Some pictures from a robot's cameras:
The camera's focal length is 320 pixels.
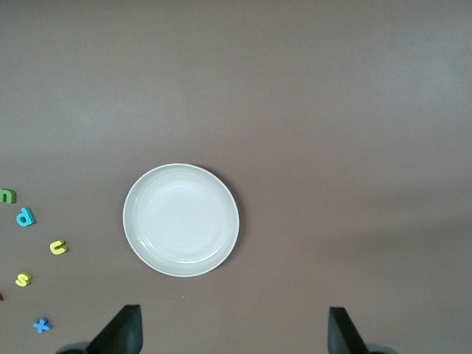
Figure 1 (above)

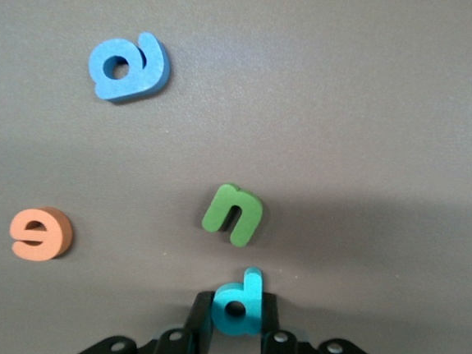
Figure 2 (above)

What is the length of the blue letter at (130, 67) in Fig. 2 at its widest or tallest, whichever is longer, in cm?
3.6
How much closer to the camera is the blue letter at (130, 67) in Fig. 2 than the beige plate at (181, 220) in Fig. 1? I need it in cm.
41.8
